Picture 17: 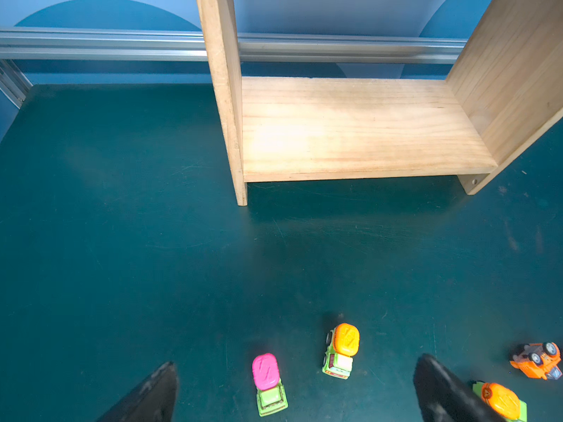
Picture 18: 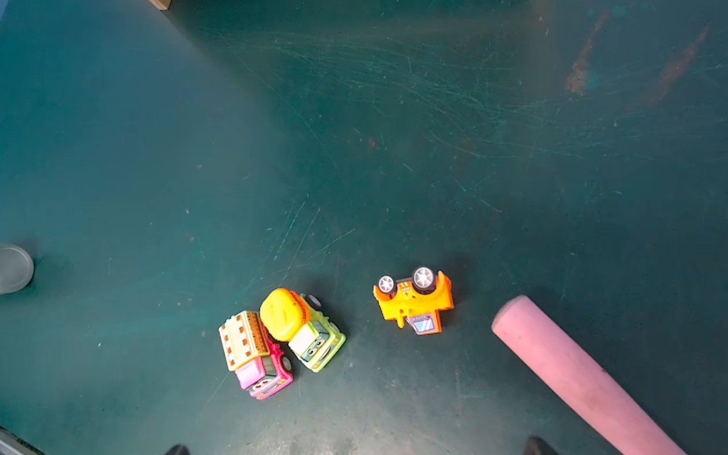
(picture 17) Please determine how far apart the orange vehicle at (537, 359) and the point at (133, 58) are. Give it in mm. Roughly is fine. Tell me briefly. ~695 millimetres
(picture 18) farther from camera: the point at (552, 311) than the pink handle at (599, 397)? Yes
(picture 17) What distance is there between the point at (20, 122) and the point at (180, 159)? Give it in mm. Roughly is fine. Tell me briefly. roughly 274 millimetres
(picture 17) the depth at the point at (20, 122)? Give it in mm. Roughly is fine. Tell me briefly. Roughly 430 millimetres from the viewpoint.
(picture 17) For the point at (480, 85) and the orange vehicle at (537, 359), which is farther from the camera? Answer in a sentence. The point at (480, 85) is deeper.
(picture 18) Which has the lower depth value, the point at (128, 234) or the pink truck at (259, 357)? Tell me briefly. Closer: the pink truck at (259, 357)
